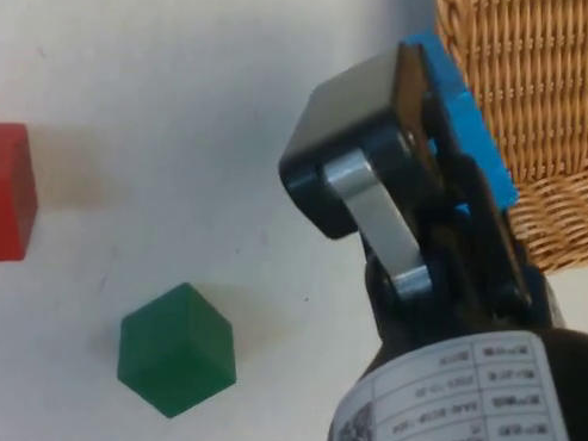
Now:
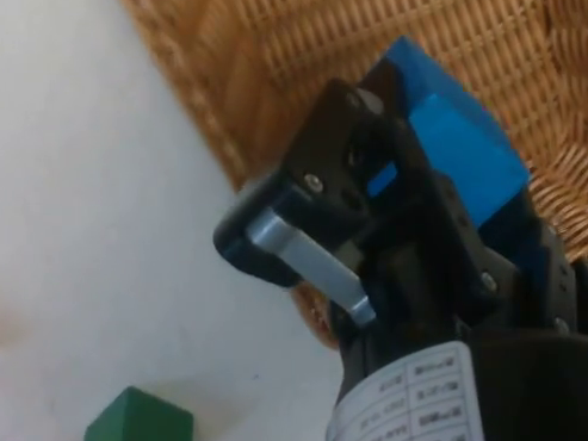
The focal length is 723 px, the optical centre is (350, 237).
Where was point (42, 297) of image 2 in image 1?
[147, 168]
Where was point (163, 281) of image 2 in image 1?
[268, 182]
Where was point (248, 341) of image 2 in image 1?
[315, 262]
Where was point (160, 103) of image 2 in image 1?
[349, 2]
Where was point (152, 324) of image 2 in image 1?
[237, 223]
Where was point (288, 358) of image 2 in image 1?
[341, 288]
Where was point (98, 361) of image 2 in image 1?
[168, 249]
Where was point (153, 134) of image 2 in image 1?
[328, 31]
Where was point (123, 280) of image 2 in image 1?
[232, 171]
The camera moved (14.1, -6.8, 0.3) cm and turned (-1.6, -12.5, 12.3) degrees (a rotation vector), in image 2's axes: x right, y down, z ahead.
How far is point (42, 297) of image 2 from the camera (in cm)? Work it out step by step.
Match in image 1: (147, 168)
Lens distortion: small
Corrected for the turn = (147, 168) rotated by (1.6, 12.5, -12.3) degrees = (297, 177)
Shift in x = 297 - 42 = 255 px
Pixels from centre = 297 - 350 = -53 px
Depth = (focal length · move right - pixels from centre · move ahead) / shift = (723 · 14.1 - (-53) · 0.3) / 255 = (10194.3 - (-15.9)) / 255 = 10210.2 / 255 = 40.0 cm
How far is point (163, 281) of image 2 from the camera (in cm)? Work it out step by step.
Match in image 1: (268, 182)
Lens distortion: small
Corrected for the turn = (268, 182) rotated by (1.6, 12.5, -12.3) degrees = (413, 164)
Shift in x = 413 - 163 = 250 px
Pixels from centre = 413 - 350 = 63 px
Depth = (focal length · move right - pixels from centre · move ahead) / shift = (723 · 14.1 - 63 · 0.3) / 250 = (10194.3 - 18.9) / 250 = 10175.4 / 250 = 40.7 cm
